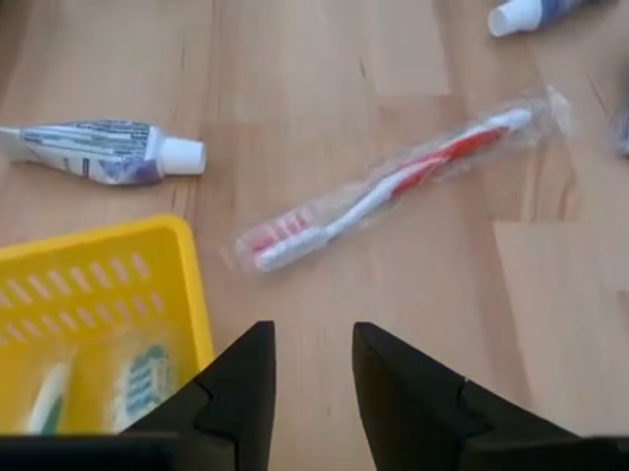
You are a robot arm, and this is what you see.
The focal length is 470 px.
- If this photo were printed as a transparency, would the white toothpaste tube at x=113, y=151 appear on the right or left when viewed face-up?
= left
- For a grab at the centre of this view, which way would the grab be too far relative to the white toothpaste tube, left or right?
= right
